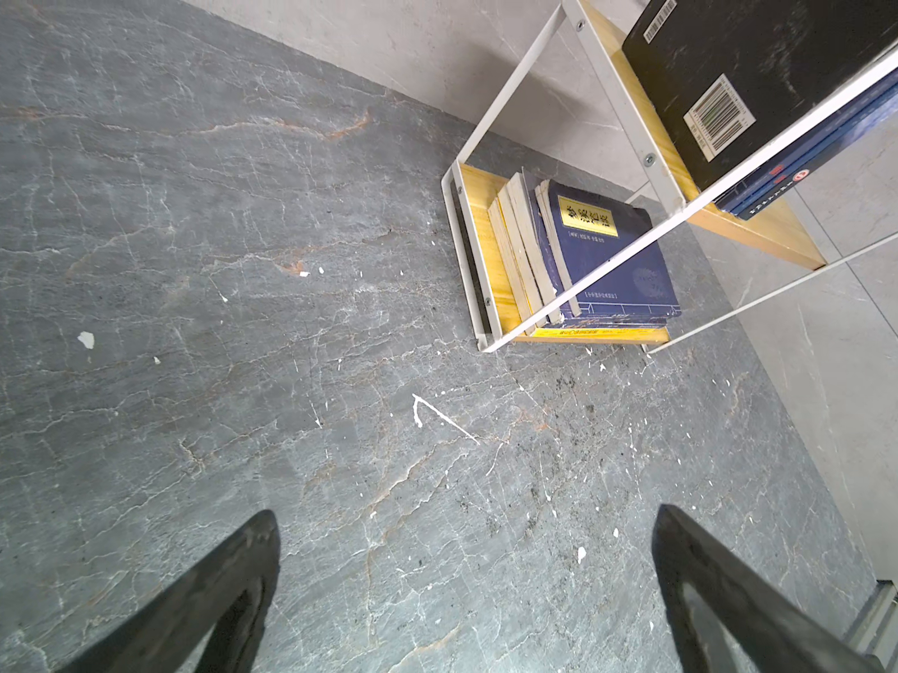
[request] Forward gap along the tool axis between gripper tips and the yellow title label (inches)?
[reply] ~12.8 inches.
[request] Sideways distance, fingertips to the yellow title label (inches)?
[reply] Right 4.8 inches.
